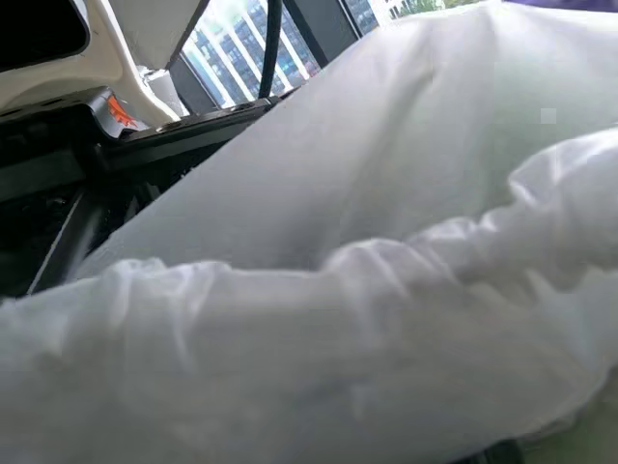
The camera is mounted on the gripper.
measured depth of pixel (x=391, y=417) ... 144 mm
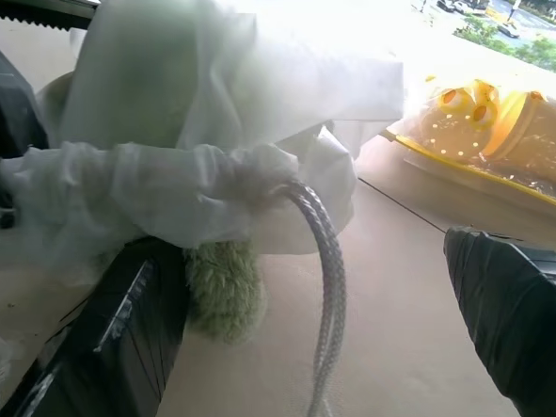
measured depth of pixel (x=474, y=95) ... 243 mm
